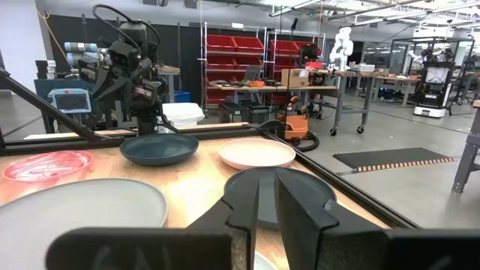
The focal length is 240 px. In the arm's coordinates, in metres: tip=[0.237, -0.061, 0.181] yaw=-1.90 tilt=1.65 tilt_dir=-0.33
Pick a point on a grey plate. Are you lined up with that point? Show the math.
Grey plate: at (100, 202)
Going straight down, the gripper lands: below the image
Error right in the image ≈ -0.240 m
Error up in the image ≈ 0.254 m
Image right, in the arm's axes = (cos(yaw), sin(yaw)) = (cos(-1.90), sin(-1.90)) = (-0.323, -0.946)
Image up, in the arm's axes = (-sin(yaw), cos(yaw)) = (0.946, -0.323)
Move = error right · image right + error up · image up = -0.240 · (-0.323, -0.946) + 0.254 · (0.946, -0.323) = (0.318, 0.145) m
Goal = tip + move = (0.237, -0.061) + (0.318, 0.145) = (0.555, 0.084) m
Distance to move = √(0.318² + 0.145²) = 0.349 m
Lined up (within 0.02 m)? 0.349 ≥ 0.02, so no
